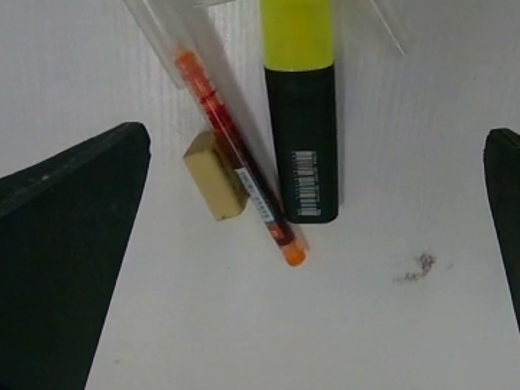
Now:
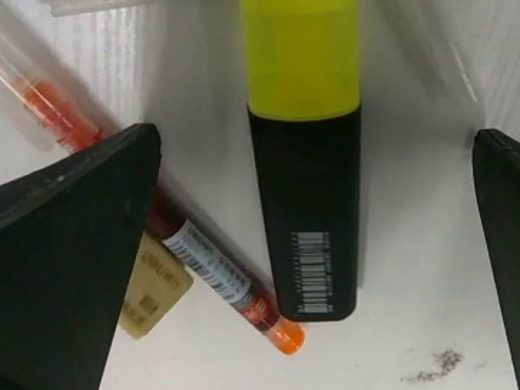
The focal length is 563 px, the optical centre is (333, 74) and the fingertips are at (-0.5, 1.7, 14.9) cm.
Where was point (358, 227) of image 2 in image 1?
[337, 143]
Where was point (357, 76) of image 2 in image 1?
[331, 42]
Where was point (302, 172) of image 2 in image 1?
[297, 106]
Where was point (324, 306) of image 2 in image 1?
[315, 210]
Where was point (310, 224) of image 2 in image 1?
[303, 144]
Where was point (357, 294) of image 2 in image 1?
[339, 199]
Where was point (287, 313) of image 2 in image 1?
[289, 215]
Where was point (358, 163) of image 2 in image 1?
[334, 99]
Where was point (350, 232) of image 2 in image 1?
[331, 150]
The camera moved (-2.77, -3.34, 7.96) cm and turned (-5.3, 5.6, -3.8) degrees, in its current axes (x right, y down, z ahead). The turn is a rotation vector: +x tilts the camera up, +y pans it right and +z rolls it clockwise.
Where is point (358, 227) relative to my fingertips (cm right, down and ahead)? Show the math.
Match in image 1: (337, 143)
Lens distortion: small
With the camera's turn undone = (337, 143) rotated by (5.3, -5.6, 3.8) degrees = (279, 89)
Parallax in y = 89 − 227 = -138 px
Pixels from centre = 89 − 74 = 15 px
Depth = (focal length × move down − pixels from centre × move ahead) / parallax = (563 × (-3.34) − 15 × 7.96) / (-138) = (-1880.42 − 119.4) / (-138) = -1999.82 / (-138) = 14.5 cm
Right of the camera = (x − centre x) × depth / focal length = (358 − 333) × 14.5 / 563 = 0.6 cm
Down from the camera = (y − centre y) × depth / focal length = (227 − 74) × 14.5 / 563 = 3.9 cm
Offset = (right, down, depth) − fingertips = (0.6, 3.9, 14.5) − (-0.5, 1.7, 14.9) = (1.1, 2.2, -0.4) cm
Between the fingers? maybe
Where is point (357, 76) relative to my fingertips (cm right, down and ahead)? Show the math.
Match in image 1: (331, 42)
Lens distortion: small
With the camera's turn undone = (331, 42) rotated by (5.3, -5.6, 3.8) degrees = (279, -13)
Parallax in y = -13 − 76 = -89 px
Pixels from centre = -13 − 74 = -87 px
Depth = (focal length × move down − pixels from centre × move ahead) / parallax = (563 × (-3.34) − (-87) × 7.96) / (-89) = (-1880.42 − (-692.52)) / (-89) = -1187.9 / (-89) = 13.3 cm
Right of the camera = (x − centre x) × depth / focal length = (357 − 333) × 13.3 / 563 = 0.6 cm
Down from the camera = (y − centre y) × depth / focal length = (76 − 74) × 13.3 / 563 = 0.0 cm
Offset = (right, down, depth) − fingertips = (0.6, 0.0, 13.3) − (-0.5, 1.7, 14.9) = (1.1, -1.7, -1.6) cm
Between the fingers? no
